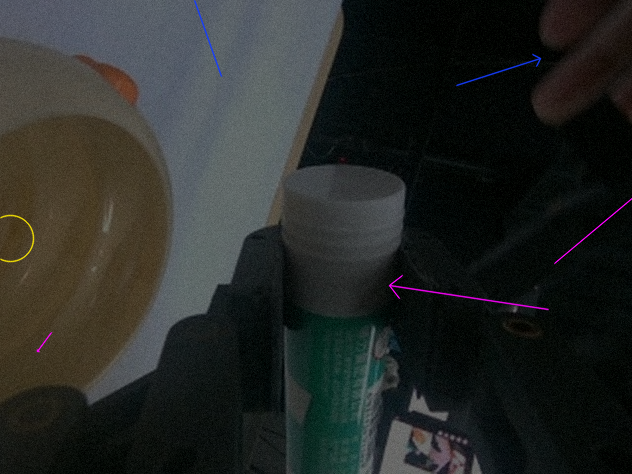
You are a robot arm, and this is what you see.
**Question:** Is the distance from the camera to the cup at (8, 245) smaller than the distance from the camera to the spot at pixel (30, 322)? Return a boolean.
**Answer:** false

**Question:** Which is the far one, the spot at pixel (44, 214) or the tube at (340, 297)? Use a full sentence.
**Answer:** Of the two, the spot at pixel (44, 214) and the tube at (340, 297), the farther is the spot at pixel (44, 214).

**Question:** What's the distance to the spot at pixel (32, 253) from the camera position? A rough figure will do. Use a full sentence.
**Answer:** From where the picture was taken, the spot at pixel (32, 253) is about 16 centimetres away.

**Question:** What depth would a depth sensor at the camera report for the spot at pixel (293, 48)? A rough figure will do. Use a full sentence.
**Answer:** In this image, the depth of the spot at pixel (293, 48) is roughly 45 centimetres.

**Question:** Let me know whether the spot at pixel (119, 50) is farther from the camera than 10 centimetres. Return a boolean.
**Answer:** true

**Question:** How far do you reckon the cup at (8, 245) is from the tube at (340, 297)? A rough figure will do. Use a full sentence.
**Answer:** Going straight from the cup at (8, 245) to the tube at (340, 297) covers 16 centimetres.

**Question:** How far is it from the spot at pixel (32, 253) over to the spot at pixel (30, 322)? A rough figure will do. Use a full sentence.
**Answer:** The 3D distance between the spot at pixel (32, 253) and the spot at pixel (30, 322) comes to 3 centimetres.

